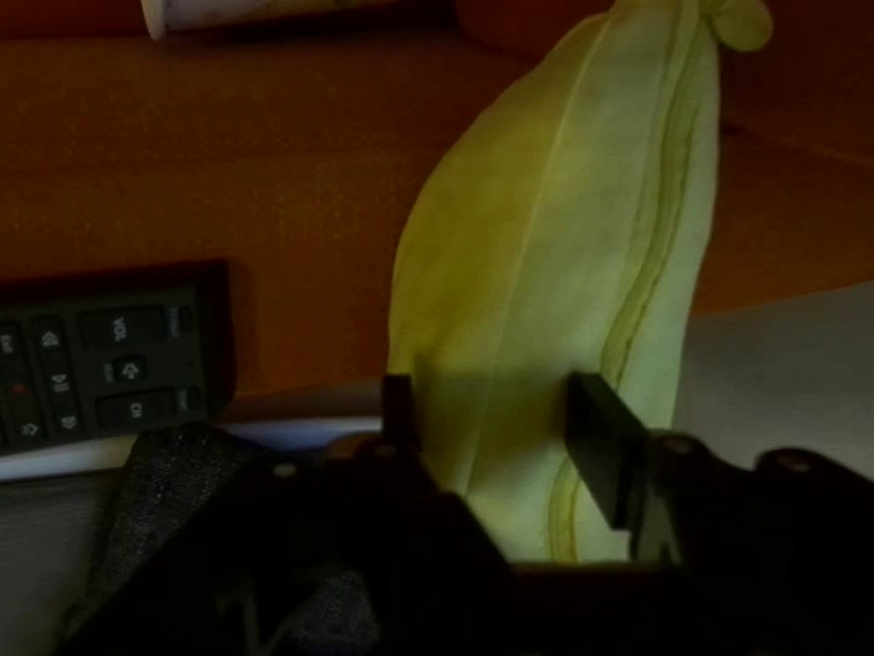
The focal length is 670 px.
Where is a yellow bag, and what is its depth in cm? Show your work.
Location: (544, 246)
Edges: (407, 221), (693, 293)
Span in pixels = √((693 − 407)² + (293 − 221)²) = 295 px
Real span ≈ 7.2 cm
Distance from the camera = focal length × real span / span in pixels = 670 × 7.2 / 295 = 16.4 cm
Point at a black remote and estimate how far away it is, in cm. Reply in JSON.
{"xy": [17, 374], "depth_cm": 15.7}
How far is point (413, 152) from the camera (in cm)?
18.4
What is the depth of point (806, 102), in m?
0.184
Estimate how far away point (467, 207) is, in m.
0.158
